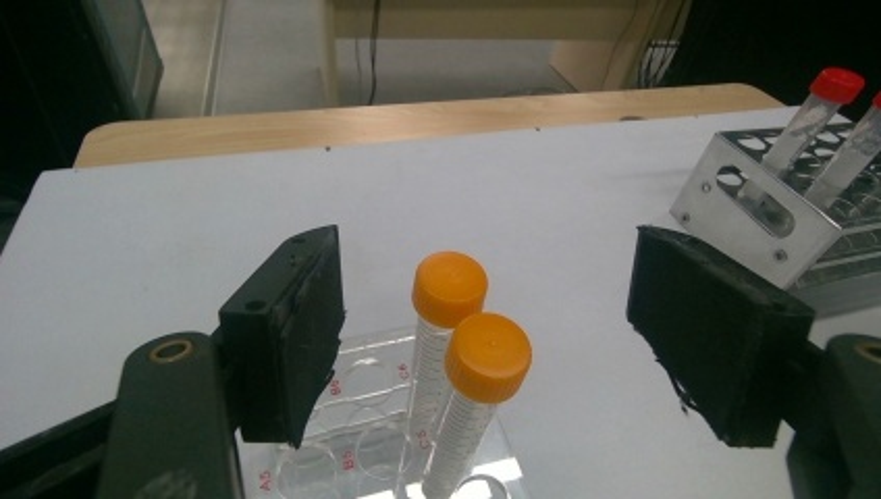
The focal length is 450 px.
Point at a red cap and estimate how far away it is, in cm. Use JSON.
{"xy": [836, 86], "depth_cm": 24.5}
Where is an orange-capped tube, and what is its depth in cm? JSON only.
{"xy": [487, 362], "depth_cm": 10.9}
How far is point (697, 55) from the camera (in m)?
1.322
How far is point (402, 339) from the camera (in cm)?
25.1
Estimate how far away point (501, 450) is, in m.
0.214
